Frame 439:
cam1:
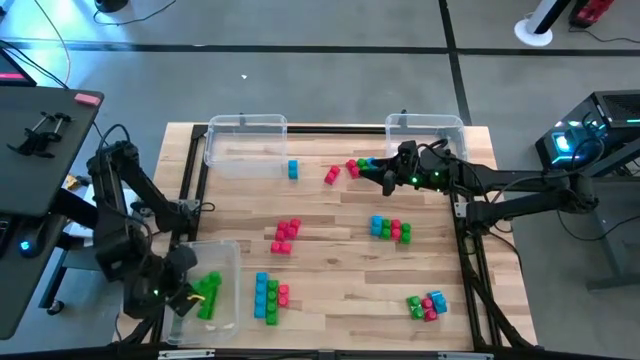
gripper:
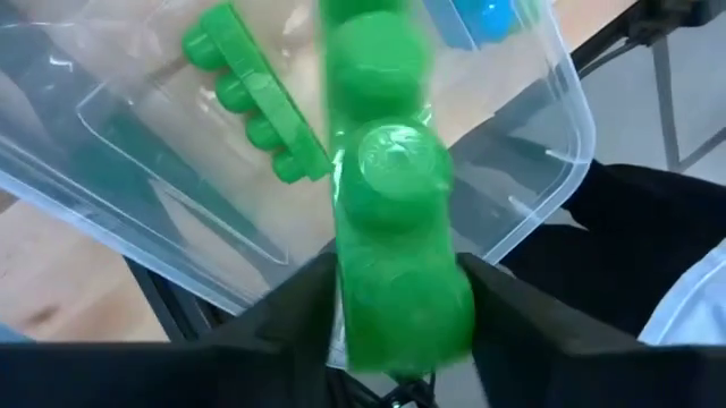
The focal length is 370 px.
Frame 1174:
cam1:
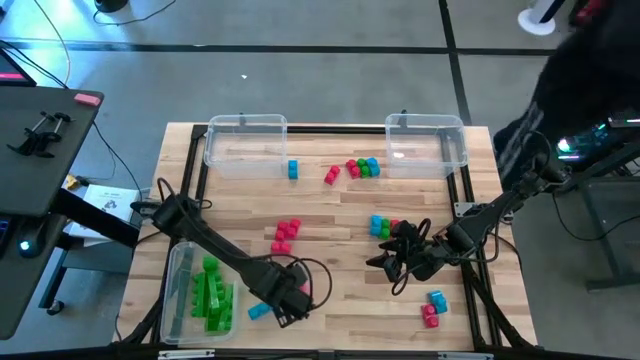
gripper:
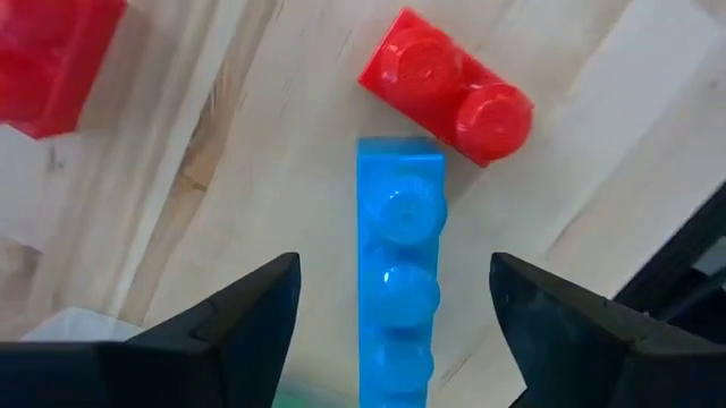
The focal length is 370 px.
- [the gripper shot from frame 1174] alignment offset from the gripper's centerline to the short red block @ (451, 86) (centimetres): right: 1.8; up: 5.1
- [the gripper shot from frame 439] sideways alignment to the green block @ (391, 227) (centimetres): left: 0.4
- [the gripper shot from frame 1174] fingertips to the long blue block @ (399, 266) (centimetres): 1.6
